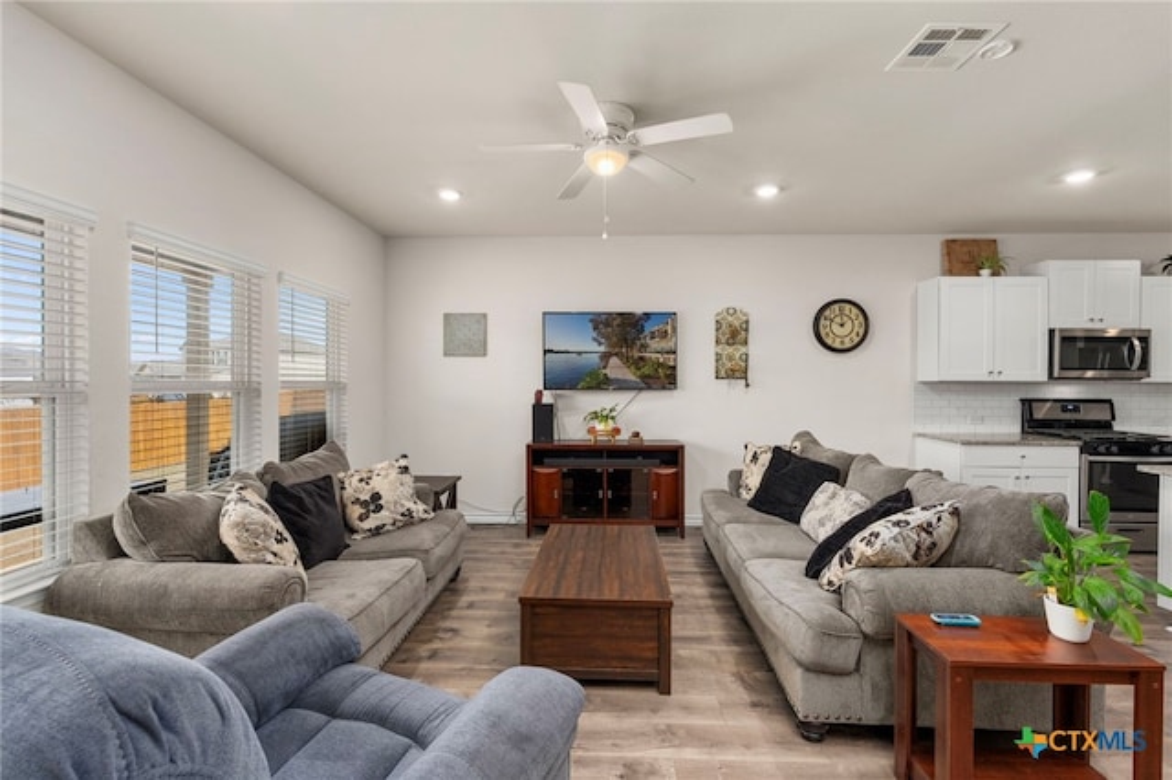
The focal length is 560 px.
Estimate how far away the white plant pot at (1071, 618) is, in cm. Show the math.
Opposite edges: (1041, 598), (1093, 628)
Actual span ≈ 18.1 cm
Apparent span = √((1093 - 1041)² + (628 - 598)²) = 60 px
Distance = focal length × actual span / apparent span = 560 × 18.1 / 60 = 168.9 cm
